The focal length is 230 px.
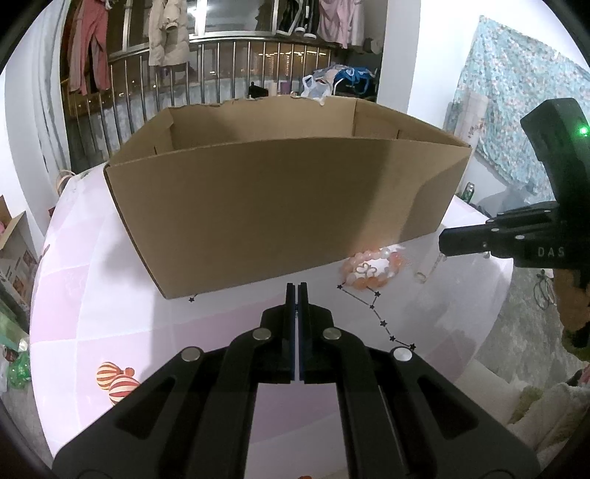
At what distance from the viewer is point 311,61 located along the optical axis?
6.188 ft

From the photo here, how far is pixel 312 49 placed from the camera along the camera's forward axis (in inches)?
70.25

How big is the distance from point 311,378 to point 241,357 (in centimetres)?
2.5

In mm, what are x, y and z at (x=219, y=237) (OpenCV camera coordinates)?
(-49, 0, 139)

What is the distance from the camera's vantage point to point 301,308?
9.8 cm

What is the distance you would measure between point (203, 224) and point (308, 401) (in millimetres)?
125

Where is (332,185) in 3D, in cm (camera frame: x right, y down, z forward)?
(2.3, -3.3, 14.2)

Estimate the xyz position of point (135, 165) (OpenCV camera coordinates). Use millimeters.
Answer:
(-82, -36, 90)

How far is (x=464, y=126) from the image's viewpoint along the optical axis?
106.2 cm

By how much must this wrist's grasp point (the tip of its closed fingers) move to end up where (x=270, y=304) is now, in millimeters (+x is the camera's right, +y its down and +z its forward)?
(-19, 15, 31)

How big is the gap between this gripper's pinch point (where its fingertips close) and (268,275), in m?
0.06

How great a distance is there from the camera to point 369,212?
0.17 m

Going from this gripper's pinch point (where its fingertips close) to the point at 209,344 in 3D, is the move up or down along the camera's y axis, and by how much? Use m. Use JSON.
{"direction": "down", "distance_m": 0.037}

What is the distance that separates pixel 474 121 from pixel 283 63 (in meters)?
1.83

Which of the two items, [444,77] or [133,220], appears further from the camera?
[444,77]

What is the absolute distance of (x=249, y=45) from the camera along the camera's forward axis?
1550 mm

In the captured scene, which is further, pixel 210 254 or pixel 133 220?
pixel 210 254

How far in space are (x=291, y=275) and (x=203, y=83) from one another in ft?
7.43

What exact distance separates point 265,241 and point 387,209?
10.3 cm

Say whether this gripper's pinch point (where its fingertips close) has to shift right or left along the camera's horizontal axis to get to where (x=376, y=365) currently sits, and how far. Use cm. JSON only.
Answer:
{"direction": "right", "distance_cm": 2.8}

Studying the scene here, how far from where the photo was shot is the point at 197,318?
14.6cm

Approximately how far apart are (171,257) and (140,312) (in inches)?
2.42

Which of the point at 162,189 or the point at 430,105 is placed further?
the point at 430,105

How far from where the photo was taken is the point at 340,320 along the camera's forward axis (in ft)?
0.50

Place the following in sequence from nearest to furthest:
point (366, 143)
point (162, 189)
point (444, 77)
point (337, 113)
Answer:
point (162, 189) < point (366, 143) < point (337, 113) < point (444, 77)

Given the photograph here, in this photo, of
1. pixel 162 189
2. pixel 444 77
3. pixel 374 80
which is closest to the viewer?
pixel 162 189

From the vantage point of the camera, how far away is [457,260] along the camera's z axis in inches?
8.08
